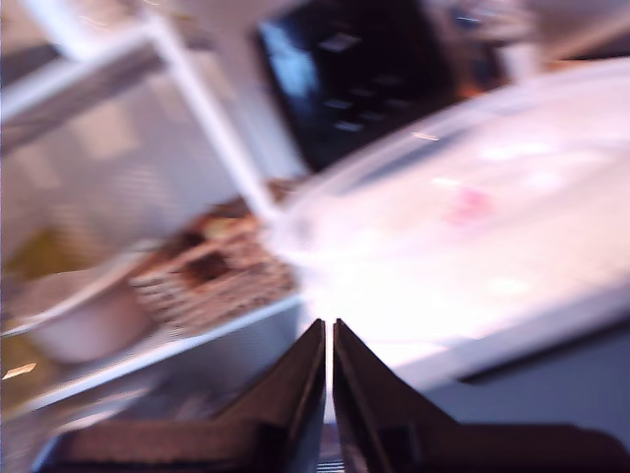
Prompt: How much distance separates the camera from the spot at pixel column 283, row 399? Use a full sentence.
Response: In camera coordinates, the spot at pixel column 283, row 399 has a depth of 0.09 m.

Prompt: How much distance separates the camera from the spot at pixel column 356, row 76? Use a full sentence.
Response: In camera coordinates, the spot at pixel column 356, row 76 has a depth of 0.54 m.

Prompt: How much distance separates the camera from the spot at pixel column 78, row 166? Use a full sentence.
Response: In camera coordinates, the spot at pixel column 78, row 166 has a depth of 0.85 m.

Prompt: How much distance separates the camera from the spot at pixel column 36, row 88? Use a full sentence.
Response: In camera coordinates, the spot at pixel column 36, row 88 has a depth of 0.63 m.

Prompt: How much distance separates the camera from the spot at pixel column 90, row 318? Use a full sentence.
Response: In camera coordinates, the spot at pixel column 90, row 318 has a depth of 0.70 m.

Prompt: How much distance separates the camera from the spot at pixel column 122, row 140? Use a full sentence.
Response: In camera coordinates, the spot at pixel column 122, row 140 has a depth of 0.84 m.

